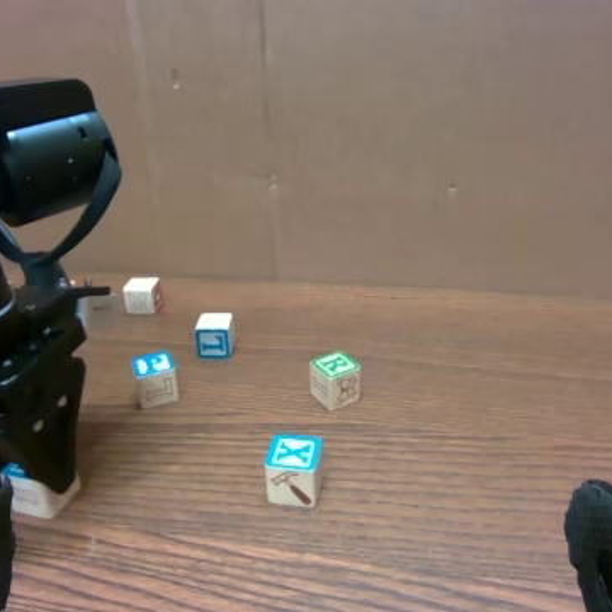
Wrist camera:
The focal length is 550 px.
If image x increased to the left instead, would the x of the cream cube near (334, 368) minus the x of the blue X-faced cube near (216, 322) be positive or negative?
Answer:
negative
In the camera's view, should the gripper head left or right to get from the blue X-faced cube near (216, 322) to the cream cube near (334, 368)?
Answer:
right
